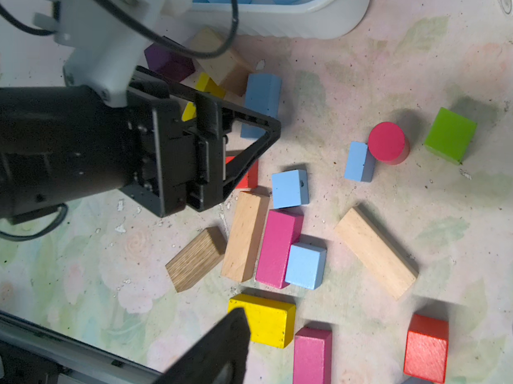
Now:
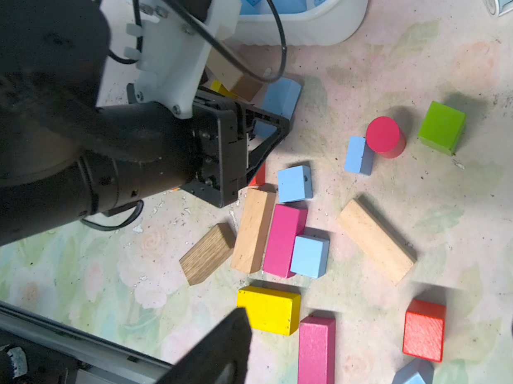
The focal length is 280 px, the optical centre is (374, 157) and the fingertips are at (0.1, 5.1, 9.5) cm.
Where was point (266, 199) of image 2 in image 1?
[259, 204]
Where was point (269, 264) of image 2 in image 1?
[262, 272]
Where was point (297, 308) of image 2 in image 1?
[291, 319]
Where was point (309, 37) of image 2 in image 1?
[307, 29]
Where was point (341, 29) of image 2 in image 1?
[342, 22]
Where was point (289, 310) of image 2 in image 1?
[283, 322]
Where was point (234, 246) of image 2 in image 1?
[225, 252]
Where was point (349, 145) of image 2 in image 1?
[349, 150]
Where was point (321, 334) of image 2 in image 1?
[318, 348]
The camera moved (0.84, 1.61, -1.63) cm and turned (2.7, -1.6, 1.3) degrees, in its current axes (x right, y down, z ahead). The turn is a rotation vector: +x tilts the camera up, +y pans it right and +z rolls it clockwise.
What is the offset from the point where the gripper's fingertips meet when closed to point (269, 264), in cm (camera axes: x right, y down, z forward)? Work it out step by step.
Match in image 1: (262, 272)
Lens distortion: small
Corrected for the turn = (262, 272) rotated by (-2.7, 1.6, -1.3) degrees = (272, 289)
Shift in y = 289 - 264 = 25 px
Pixels from centre = 289 - 157 = 132 px
Depth = (focal length * move down - pixels from centre * move ahead) / shift = (280 * 1.61 - 132 * (-1.63)) / 25 = (450.8 - (-215.16)) / 25 = 665.96 / 25 = 26.6 cm
Right of the camera ≈ -10.1 cm
Down from the camera ≈ 9.5 cm
Offset = (right, down, depth) - fingertips = (-10.1, 9.5, 26.6) - (0.1, 5.1, 9.5) = (-10.2, 4.4, 17.1) cm
Would the fingertips close on that exact spot? no
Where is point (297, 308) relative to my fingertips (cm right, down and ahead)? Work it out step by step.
Match in image 1: (291, 319)
Lens distortion: small
Corrected for the turn = (291, 319) rotated by (-2.7, 1.6, -1.3) degrees = (301, 338)
Shift in y = 338 - 308 = 30 px
Pixels from centre = 338 - 157 = 181 px
Depth = (focal length * move down - pixels from centre * move ahead) / shift = (280 * 1.61 - 181 * (-1.63)) / 30 = (450.8 - (-295.03)) / 30 = 745.83 / 30 = 24.9 cm
Right of the camera ≈ -7.0 cm
Down from the camera ≈ 12.6 cm
Offset = (right, down, depth) - fingertips = (-7.0, 12.6, 24.9) - (0.1, 5.1, 9.5) = (-7.1, 7.5, 15.4) cm
Would the fingertips close on that exact spot? no
